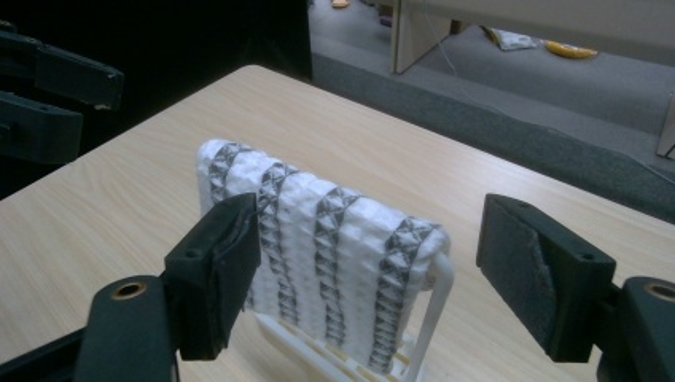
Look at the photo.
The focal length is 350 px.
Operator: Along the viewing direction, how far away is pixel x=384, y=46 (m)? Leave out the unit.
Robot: 1.97
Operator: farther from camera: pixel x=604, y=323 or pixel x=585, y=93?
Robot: pixel x=585, y=93
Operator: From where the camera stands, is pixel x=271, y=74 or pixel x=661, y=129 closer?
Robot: pixel x=271, y=74
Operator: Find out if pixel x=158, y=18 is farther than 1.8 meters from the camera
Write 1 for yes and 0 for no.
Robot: 0
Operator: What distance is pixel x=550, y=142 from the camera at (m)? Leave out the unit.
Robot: 1.37
